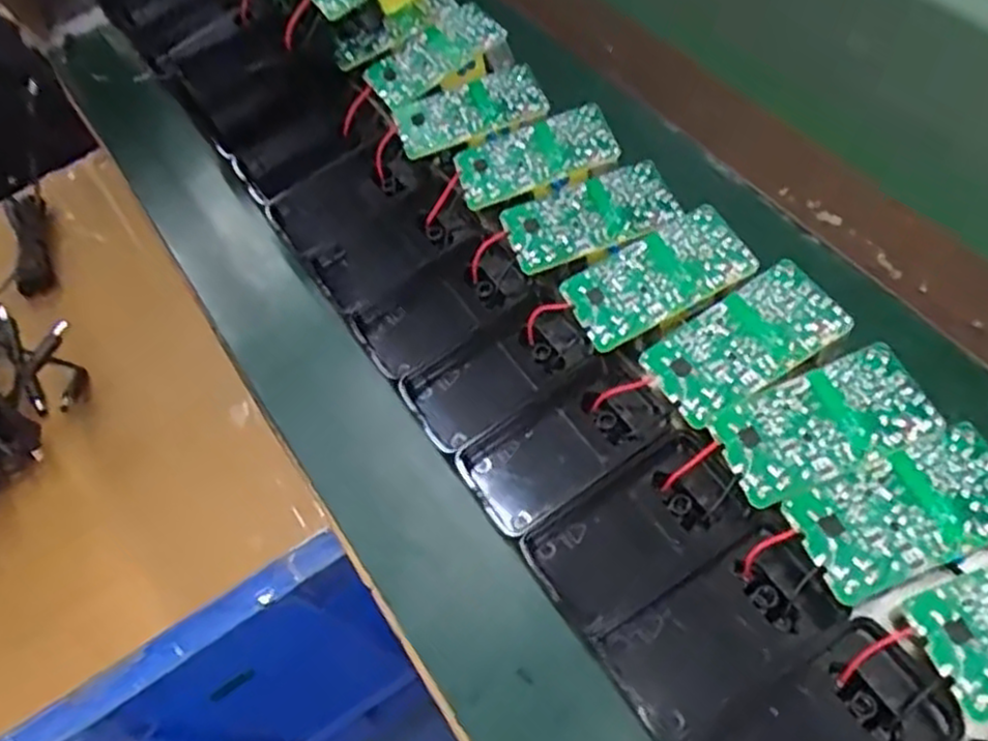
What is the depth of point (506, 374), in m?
0.331
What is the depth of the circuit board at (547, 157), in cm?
36.7
